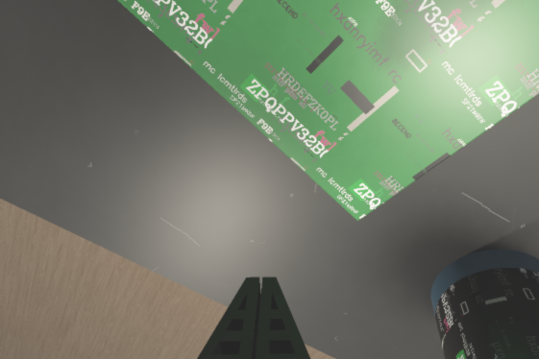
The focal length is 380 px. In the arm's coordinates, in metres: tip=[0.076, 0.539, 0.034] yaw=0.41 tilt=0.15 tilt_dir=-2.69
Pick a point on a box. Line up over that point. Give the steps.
Box: pixel (365, 48)
Where the gripper would land: (296, 165)
Offset right in the image ≈ 0.031 m
Offset up in the image ≈ 0.065 m
Image right, in the arm's axes = (cos(yaw), sin(yaw)) = (cos(0.41), sin(0.41)) = (0.917, 0.399)
Image up, in the arm's axes = (-sin(yaw), cos(yaw)) = (-0.399, 0.917)
Move = offset right · image right + offset up · image up = 0.031 · (0.917, 0.399) + 0.065 · (-0.399, 0.917) = (0.002, 0.072) m
New position = tip + move = (0.076, 0.539) + (0.002, 0.072) = (0.078, 0.611) m
Distance to move = √(0.002² + 0.072²) = 0.072 m
Lined up already (within 0.02 m)? 0.072 ≥ 0.02, so no
